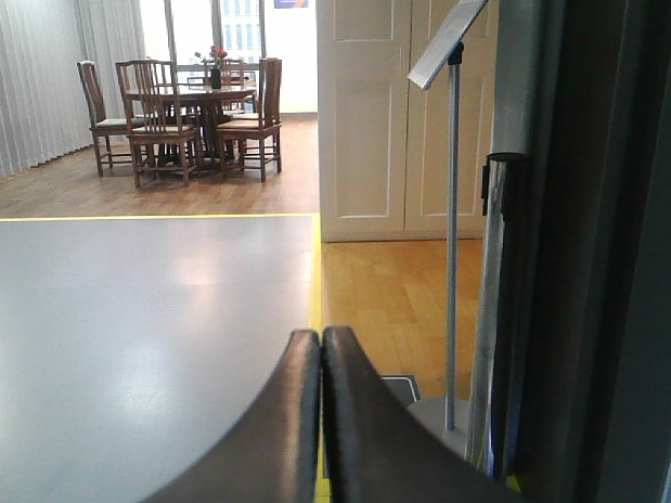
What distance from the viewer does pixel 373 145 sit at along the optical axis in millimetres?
3000

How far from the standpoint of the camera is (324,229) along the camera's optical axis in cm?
321.9

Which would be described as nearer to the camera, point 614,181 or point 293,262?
point 614,181

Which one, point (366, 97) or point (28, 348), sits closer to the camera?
point (28, 348)

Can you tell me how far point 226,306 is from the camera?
7.524 ft

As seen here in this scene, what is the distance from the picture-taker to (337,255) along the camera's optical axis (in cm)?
295.6

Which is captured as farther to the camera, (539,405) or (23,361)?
(23,361)

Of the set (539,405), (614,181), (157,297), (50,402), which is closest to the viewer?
(614,181)

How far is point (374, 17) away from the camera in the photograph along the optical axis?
2747 mm

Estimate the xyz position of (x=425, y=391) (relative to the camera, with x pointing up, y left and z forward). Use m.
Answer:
(-0.454, -0.290, 1.772)

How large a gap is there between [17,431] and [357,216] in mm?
2059

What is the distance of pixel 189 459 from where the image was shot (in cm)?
145.6

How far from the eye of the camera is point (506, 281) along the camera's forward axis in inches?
38.66

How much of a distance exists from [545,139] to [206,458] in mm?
990

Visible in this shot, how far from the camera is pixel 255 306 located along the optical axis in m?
2.289

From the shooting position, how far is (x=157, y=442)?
1.517 meters

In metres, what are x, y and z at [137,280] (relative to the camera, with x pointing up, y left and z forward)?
(-0.138, 0.956, 2.566)

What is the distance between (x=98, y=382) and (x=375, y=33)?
2.110 m

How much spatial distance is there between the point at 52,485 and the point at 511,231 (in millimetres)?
1269

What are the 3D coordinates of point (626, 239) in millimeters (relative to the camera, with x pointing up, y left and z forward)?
(8, -188, 357)

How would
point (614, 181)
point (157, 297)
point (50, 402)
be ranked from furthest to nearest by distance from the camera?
point (157, 297) → point (50, 402) → point (614, 181)

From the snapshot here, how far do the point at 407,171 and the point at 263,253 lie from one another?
934mm

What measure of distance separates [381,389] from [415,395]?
5.636 feet
